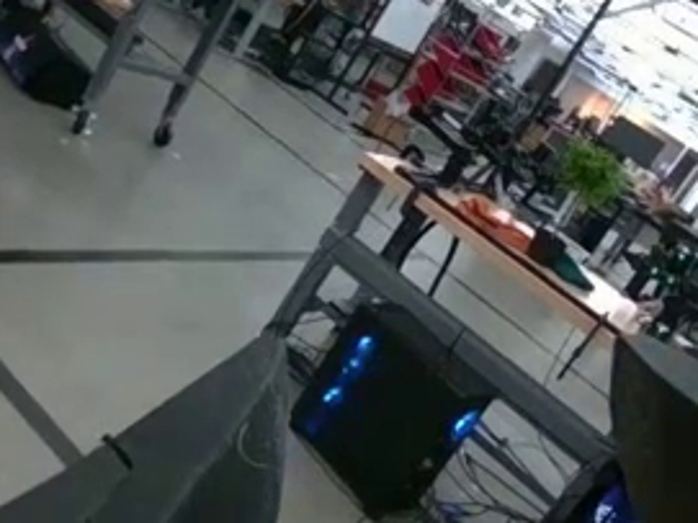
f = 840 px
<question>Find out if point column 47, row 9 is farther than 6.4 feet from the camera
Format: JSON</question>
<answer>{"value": true}</answer>
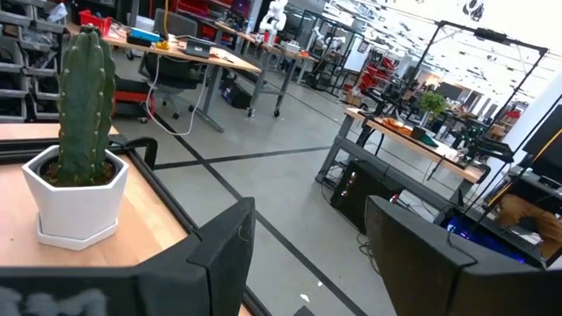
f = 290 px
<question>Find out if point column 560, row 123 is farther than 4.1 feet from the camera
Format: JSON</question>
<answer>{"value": true}</answer>
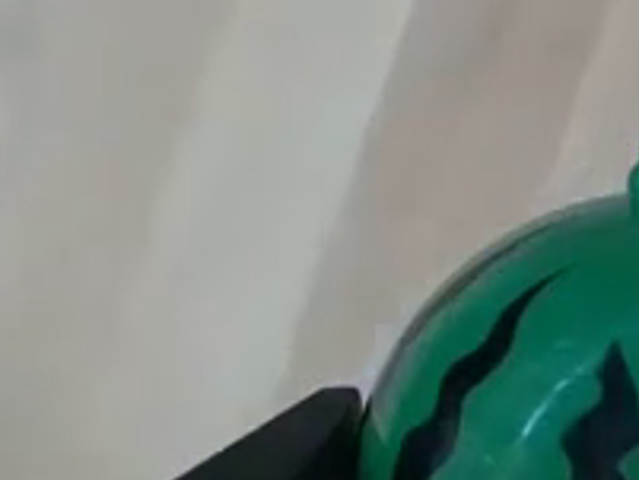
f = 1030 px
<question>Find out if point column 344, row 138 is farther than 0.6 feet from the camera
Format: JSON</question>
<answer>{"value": true}</answer>
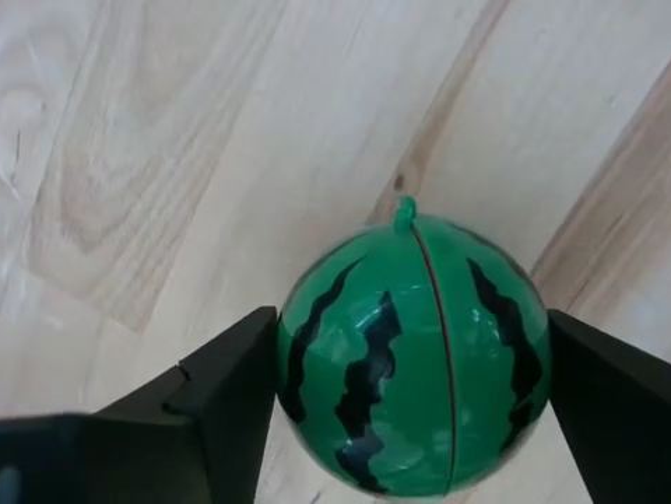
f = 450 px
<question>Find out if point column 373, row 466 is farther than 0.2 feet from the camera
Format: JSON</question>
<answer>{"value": true}</answer>
